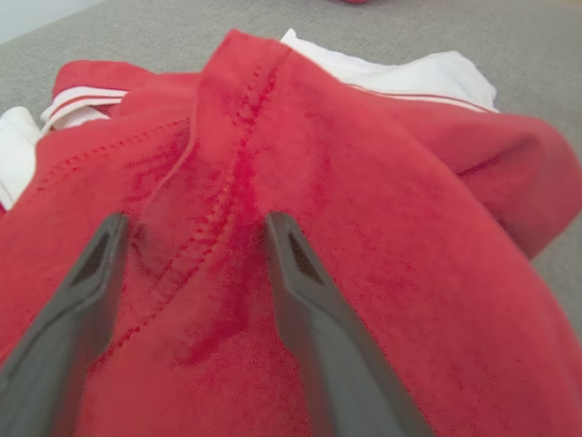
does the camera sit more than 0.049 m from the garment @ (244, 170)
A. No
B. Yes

B

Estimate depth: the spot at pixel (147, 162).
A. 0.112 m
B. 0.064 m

A

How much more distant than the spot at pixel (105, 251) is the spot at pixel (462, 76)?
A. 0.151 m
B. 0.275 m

A

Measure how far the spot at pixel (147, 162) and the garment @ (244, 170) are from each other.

0.027 m

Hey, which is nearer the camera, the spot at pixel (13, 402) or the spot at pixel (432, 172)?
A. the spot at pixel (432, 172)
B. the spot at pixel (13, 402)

B

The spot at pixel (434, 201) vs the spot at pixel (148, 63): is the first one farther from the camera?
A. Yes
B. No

B

